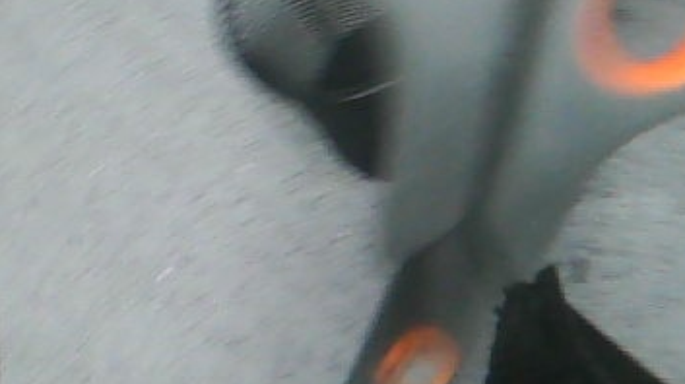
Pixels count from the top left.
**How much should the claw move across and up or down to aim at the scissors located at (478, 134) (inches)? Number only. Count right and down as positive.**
(+1.4, -0.5)

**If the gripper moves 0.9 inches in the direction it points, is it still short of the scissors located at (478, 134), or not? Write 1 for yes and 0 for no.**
1

